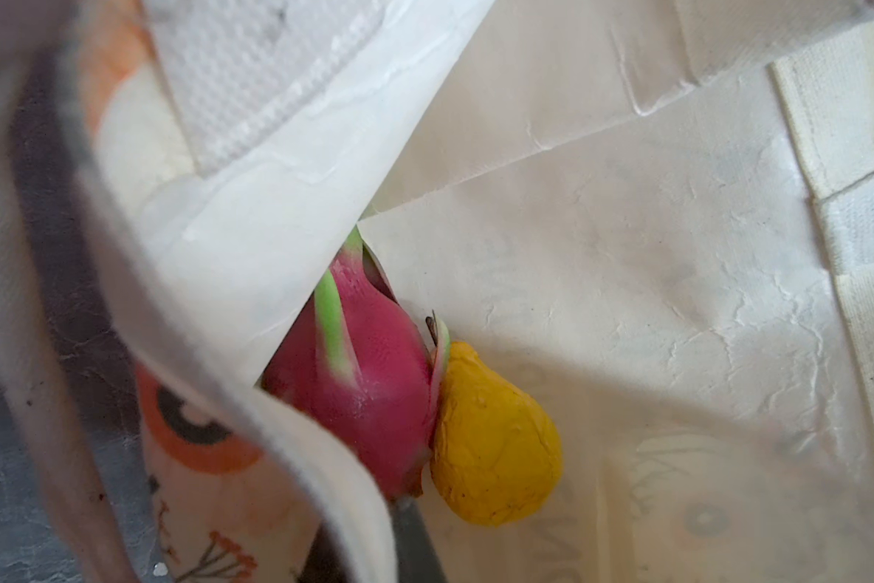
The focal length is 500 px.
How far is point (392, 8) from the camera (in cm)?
7.1
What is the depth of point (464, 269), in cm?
29.6
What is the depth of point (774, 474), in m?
0.22
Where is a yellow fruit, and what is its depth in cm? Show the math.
Location: (497, 461)
Opposite edges: (435, 428), (561, 446)
Span in pixels = sqrt((561 - 435)**2 + (446 - 428)**2) = 127 px
Real span ~ 6.2 cm
Distance = focal length * real span / span in pixels = 500 * 6.2 / 127 = 24.4 cm
